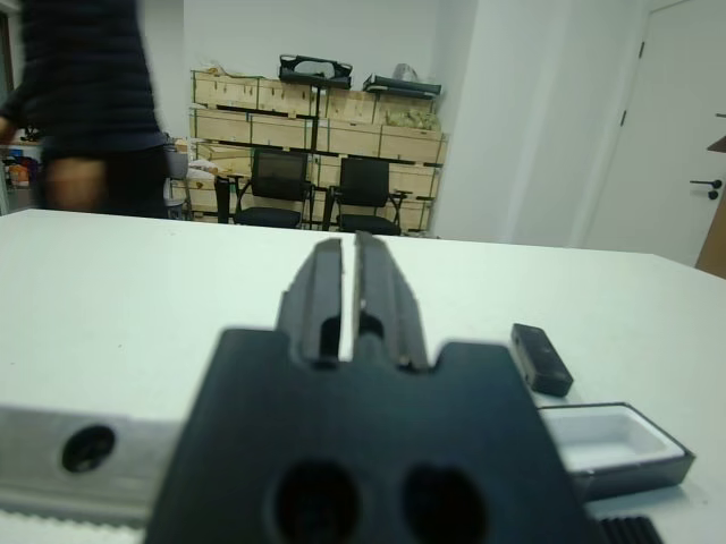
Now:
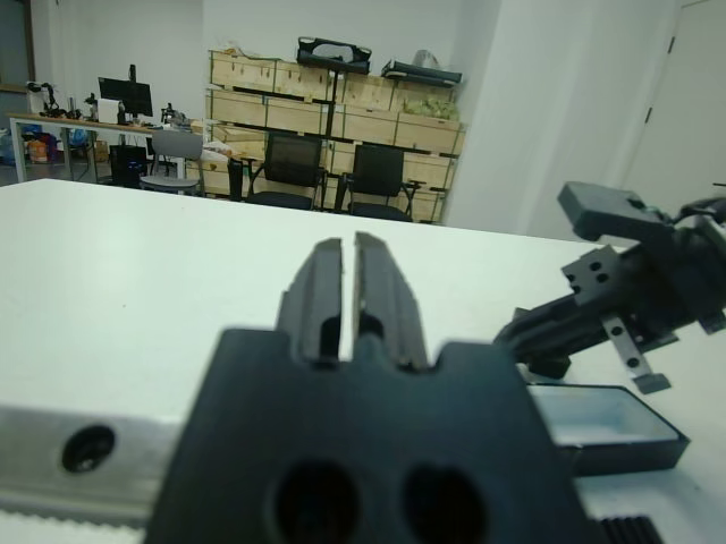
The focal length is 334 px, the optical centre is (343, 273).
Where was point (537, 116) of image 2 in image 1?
[516, 123]
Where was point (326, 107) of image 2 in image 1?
[310, 122]
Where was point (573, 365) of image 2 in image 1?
[575, 382]
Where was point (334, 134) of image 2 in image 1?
[319, 148]
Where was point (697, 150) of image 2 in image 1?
[672, 149]
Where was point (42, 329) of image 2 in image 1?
[36, 377]
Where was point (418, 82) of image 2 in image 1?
[399, 95]
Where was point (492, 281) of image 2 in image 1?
[487, 295]
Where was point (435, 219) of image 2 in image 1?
[422, 227]
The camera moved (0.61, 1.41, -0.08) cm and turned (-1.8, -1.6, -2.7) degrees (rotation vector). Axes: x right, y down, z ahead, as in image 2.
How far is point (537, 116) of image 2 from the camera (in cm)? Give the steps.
Match in image 1: (516, 123)
Lens distortion: small
With the camera's turn undone = (516, 123) rotated by (1.8, 1.6, 2.7) degrees = (538, 117)
Parallax in x = 538 - 537 = 1 px, too small to triangulate
Depth by eye: about 247.9 cm
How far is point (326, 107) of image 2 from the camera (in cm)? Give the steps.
Match in image 1: (310, 122)
Lens distortion: small
With the camera's turn undone = (310, 122) rotated by (1.8, 1.6, 2.7) degrees = (326, 108)
Parallax in y = 108 - 107 = 1 px, too small to triangulate
Depth by eye: about 292.2 cm
